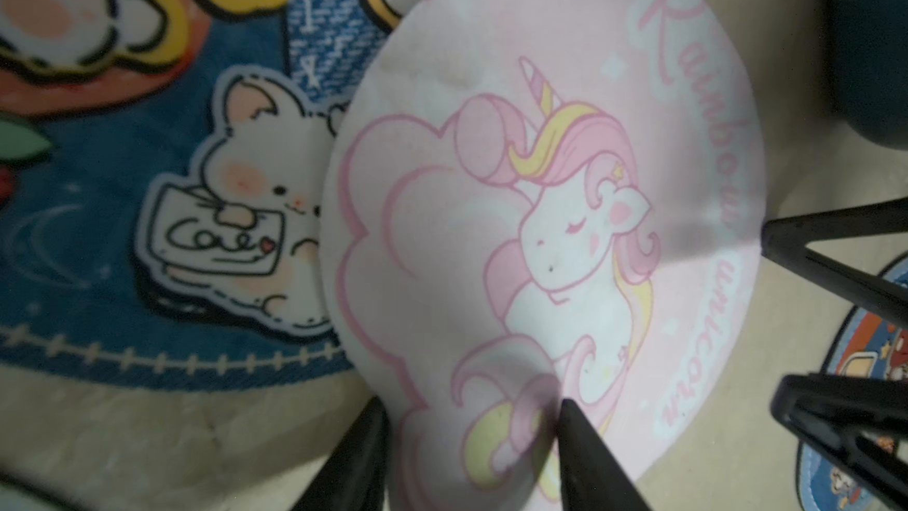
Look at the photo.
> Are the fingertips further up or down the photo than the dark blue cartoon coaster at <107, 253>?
down
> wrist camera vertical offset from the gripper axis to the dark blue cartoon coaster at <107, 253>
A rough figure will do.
up by 5 centimetres
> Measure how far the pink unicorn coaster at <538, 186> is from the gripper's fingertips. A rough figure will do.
approx. 6 centimetres
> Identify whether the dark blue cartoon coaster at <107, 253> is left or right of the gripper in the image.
left
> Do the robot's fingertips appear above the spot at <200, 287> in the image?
no
